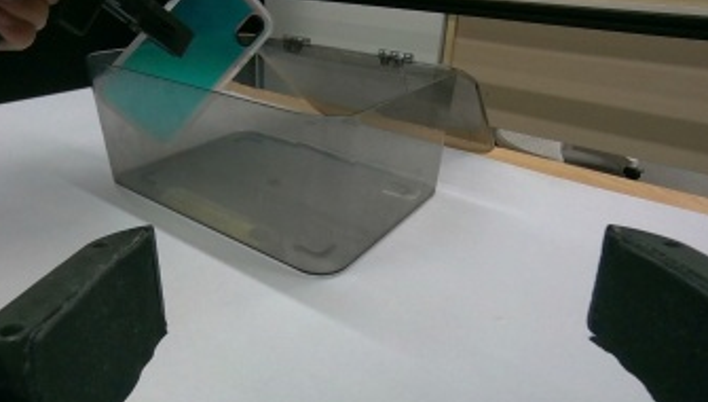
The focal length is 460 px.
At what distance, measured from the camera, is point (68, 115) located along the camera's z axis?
503mm

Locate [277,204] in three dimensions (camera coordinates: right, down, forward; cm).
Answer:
(-4.3, 0.2, 26.1)

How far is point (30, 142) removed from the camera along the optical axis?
0.43 metres

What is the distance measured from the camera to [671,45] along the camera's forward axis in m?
1.18

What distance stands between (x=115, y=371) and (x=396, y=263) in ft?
0.75

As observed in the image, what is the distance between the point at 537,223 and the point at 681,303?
0.29 meters

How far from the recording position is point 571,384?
0.700ft

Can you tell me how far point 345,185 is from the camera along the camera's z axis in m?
0.25

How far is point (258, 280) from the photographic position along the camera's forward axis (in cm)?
26.6

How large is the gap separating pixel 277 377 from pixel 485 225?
0.20 m

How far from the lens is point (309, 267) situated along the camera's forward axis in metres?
0.27

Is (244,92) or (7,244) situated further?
(244,92)

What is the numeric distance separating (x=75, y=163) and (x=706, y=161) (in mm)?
1446

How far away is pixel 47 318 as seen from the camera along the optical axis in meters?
0.06

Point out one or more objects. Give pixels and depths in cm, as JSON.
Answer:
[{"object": "soft phone case", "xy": [210, 28], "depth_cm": 36.4}]

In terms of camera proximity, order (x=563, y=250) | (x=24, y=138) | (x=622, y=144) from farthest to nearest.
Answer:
(x=622, y=144) → (x=24, y=138) → (x=563, y=250)

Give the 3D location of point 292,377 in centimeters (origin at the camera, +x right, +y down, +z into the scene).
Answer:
(-2.8, 8.0, 20.4)

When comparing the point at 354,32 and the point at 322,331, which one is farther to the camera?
the point at 354,32
